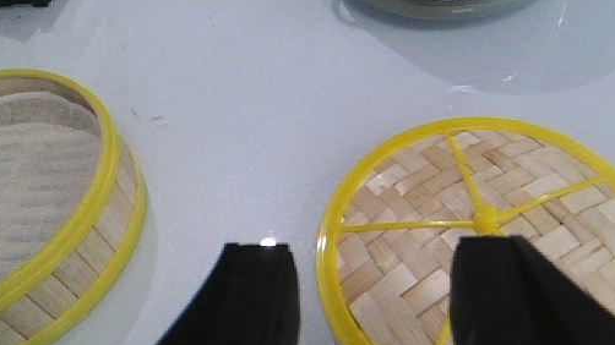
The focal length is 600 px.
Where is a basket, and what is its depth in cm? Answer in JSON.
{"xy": [58, 180], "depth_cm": 43.5}
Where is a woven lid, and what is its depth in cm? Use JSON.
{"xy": [446, 180], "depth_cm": 40.7}
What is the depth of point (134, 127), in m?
0.506
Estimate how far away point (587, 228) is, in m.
0.379
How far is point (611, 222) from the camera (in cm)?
38.5
